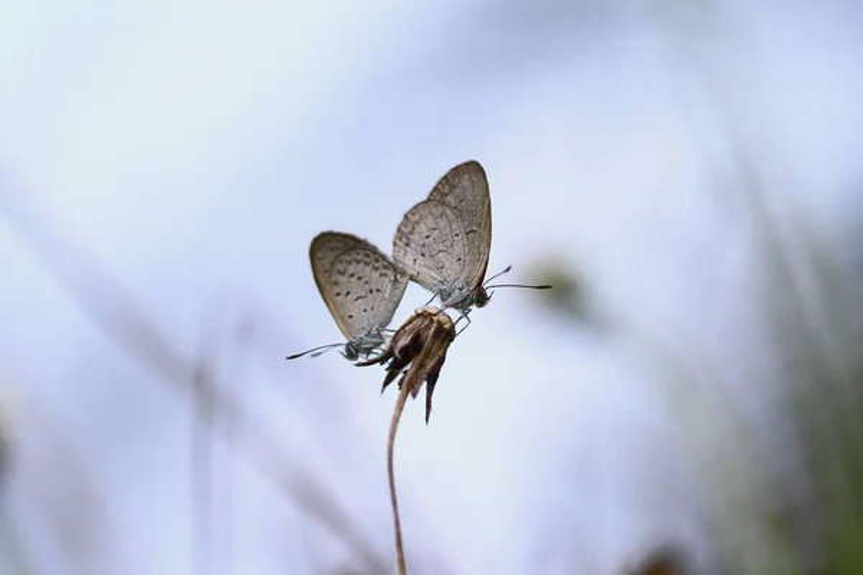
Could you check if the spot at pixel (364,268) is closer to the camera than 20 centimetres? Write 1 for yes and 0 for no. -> 1
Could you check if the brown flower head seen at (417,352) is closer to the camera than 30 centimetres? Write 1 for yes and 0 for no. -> 1
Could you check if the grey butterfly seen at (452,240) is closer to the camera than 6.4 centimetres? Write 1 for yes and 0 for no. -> 0
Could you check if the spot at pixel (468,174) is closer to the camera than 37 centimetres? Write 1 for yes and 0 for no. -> 1
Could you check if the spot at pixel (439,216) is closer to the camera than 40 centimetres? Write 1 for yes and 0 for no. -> 1
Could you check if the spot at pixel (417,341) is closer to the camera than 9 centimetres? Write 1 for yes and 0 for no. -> 0
